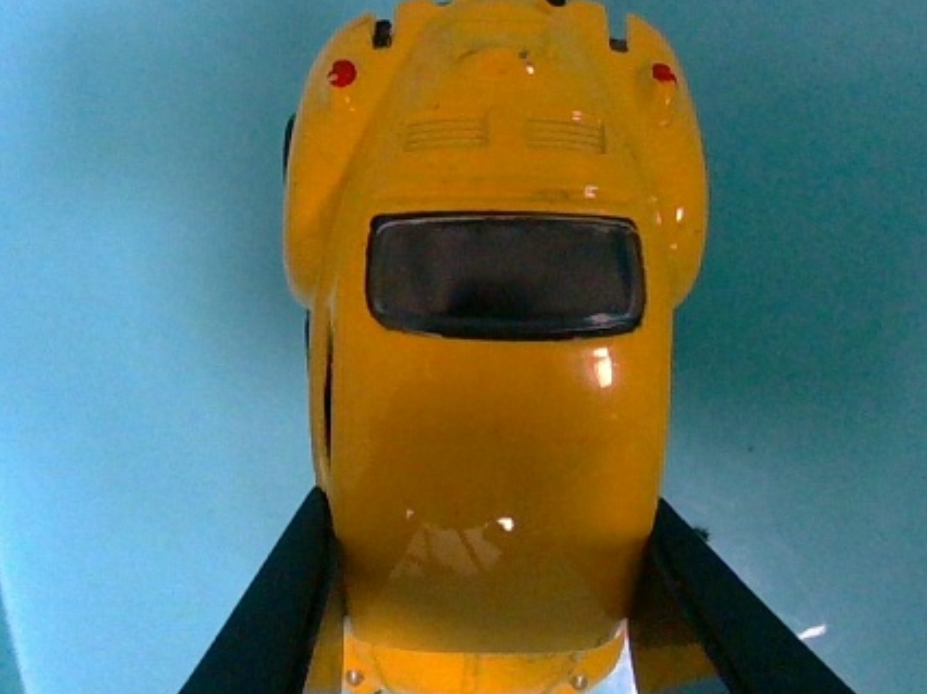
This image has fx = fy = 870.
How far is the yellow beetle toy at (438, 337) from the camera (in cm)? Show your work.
Actual span: about 3.6 cm
Edges: (310, 337), (671, 337)
Apparent span = 671 - 310 = 361 px
Distance from the camera = focal length * actual span / apparent span = 870 * 3.6 / 361 = 8.7 cm
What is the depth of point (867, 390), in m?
0.132
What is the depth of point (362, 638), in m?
0.091
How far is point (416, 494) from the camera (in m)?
0.084
